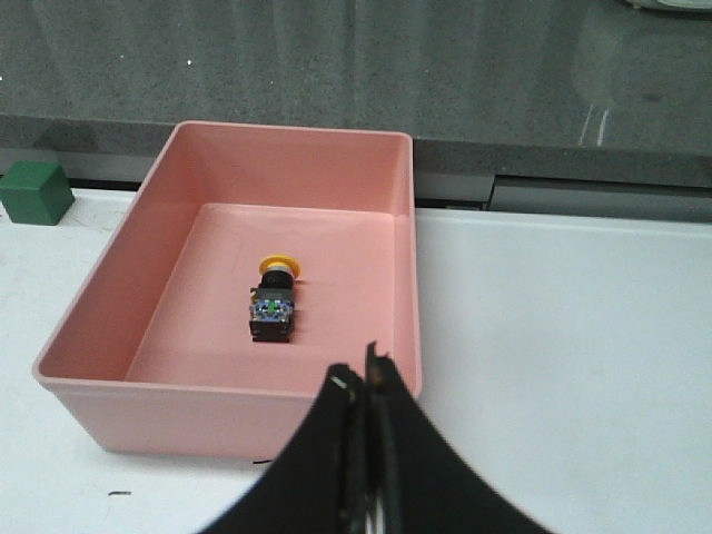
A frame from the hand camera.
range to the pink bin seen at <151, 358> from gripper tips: 0.39 m
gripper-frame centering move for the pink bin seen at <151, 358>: left: 0.17 m and down: 0.17 m
